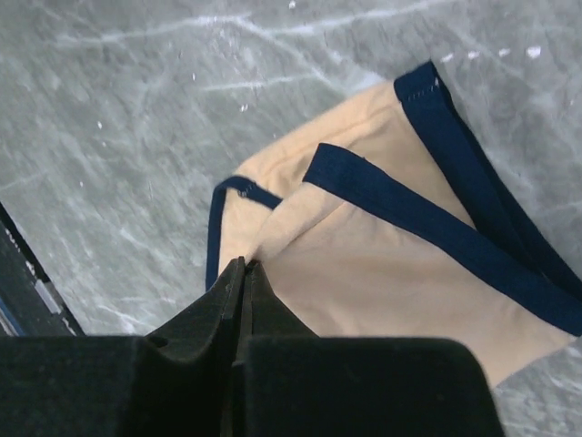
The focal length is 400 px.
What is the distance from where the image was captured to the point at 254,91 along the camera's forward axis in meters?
0.186

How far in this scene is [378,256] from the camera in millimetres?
177

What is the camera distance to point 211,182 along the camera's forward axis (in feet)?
0.700

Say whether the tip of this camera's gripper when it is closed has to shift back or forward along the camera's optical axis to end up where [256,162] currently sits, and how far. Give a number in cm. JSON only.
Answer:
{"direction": "forward", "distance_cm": 4.7}

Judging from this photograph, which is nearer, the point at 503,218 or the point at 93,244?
the point at 503,218

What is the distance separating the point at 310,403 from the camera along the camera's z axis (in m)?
0.030

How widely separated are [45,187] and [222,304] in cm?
21.5

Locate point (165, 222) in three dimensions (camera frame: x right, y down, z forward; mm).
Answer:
(-76, 2, 233)

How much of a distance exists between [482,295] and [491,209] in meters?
0.041

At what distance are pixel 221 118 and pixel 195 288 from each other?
111 millimetres

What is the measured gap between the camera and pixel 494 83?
0.161 m

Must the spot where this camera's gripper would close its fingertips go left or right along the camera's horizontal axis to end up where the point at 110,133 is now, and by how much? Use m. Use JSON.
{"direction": "left", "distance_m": 0.086}

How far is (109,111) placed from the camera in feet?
0.693

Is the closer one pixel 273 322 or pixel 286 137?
pixel 273 322

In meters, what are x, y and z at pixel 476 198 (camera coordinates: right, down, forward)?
(0.079, -0.009, 0.175)

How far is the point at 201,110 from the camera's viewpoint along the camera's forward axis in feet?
0.647

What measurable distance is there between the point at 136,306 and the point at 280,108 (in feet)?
0.576

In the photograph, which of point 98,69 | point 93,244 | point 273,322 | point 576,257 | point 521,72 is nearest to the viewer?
point 273,322

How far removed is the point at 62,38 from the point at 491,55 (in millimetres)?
207

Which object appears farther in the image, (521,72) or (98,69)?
(98,69)

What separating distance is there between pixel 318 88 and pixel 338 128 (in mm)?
20

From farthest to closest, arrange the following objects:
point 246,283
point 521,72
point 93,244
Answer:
1. point 93,244
2. point 521,72
3. point 246,283

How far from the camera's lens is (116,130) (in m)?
0.215

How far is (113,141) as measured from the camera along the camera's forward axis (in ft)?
0.717

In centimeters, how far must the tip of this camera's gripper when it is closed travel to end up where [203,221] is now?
8.5

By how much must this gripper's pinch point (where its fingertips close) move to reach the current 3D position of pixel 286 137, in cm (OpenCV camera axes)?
(1.5, -5.6, 4.0)

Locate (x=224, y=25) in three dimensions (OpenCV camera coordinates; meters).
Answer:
(-0.031, -0.088, 0.177)
